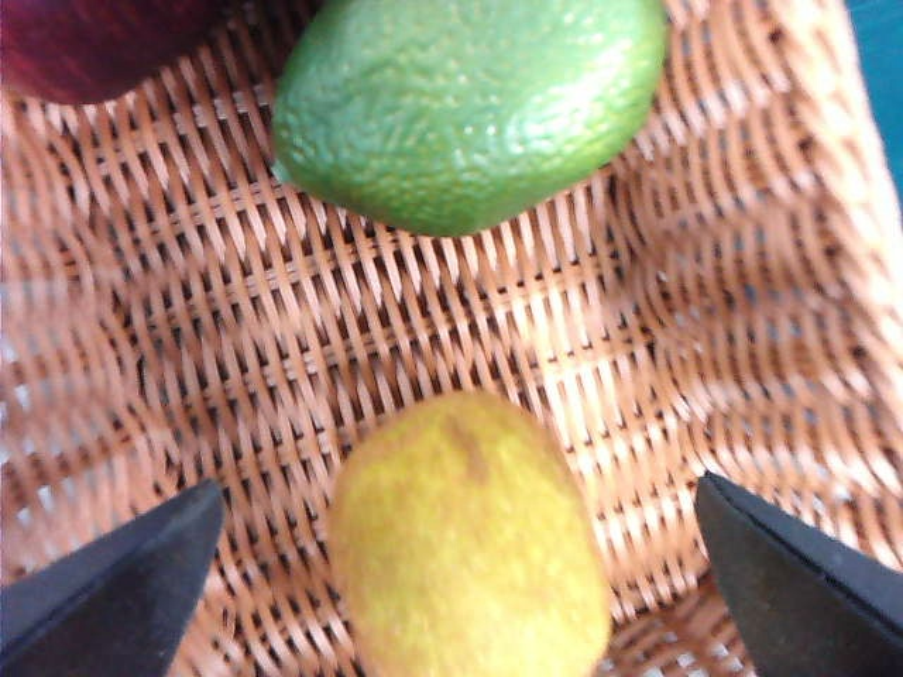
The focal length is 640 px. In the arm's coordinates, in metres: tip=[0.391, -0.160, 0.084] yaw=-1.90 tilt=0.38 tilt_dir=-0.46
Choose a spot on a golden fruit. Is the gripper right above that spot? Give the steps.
Golden fruit: at (466, 542)
Spot straight below the gripper: (466, 488)
Error right in the picture ≈ 0.000 m
Error up in the picture ≈ -0.009 m
Picture right, in the arm's axes = (cos(yaw), sin(yaw)) = (cos(-1.90), sin(-1.90)) = (-0.323, -0.946)
Picture up, in the arm's axes = (-sin(yaw), cos(yaw)) = (0.946, -0.323)
Move = error right × picture right + error up × picture up = 0.000 × (-0.323, -0.946) + (-0.009) × (0.946, -0.323) = (-0.009, 0.003) m
New position = tip + move = (0.391, -0.160) + (-0.009, 0.003) = (0.382, -0.157) m
Length of the move = √((-0.009)² + 0.003²) = 0.009 m
Lined up (within 0.02 m)? 0.009 < 0.02, so yes
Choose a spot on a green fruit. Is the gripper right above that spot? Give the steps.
Green fruit: at (466, 114)
Spot straight below the gripper: (466, 488)
Error right in the picture ≈ 0.000 m
Error up in the picture ≈ 0.073 m
Picture right, in the arm's axes = (cos(yaw), sin(yaw)) = (cos(-1.90), sin(-1.90)) = (-0.323, -0.946)
Picture up, in the arm's axes = (-sin(yaw), cos(yaw)) = (0.946, -0.323)
Move = error right × picture right + error up × picture up = 0.000 × (-0.323, -0.946) + 0.073 × (0.946, -0.323) = (0.069, -0.024) m
New position = tip + move = (0.391, -0.160) + (0.069, -0.024) = (0.460, -0.184) m
Length of the move = √(0.069² + (-0.024)²) = 0.073 m
Lined up (within 0.02 m)? 0.073 ≥ 0.02, so no
